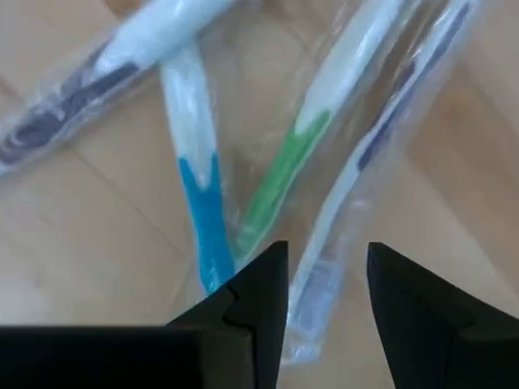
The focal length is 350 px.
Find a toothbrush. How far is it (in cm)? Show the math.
Location: (183, 76)
Edges: (179, 171), (219, 164)
Span in pixels = sqrt((219 - 179)^2 + (171 - 164)^2) = 41 px
Real span: about 1.3 cm
Depth = focal length * real span / span in pixels = 350 * 1.3 / 41 = 11.1 cm
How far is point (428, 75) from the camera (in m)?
0.123
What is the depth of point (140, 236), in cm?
13.4
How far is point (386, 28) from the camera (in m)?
0.118
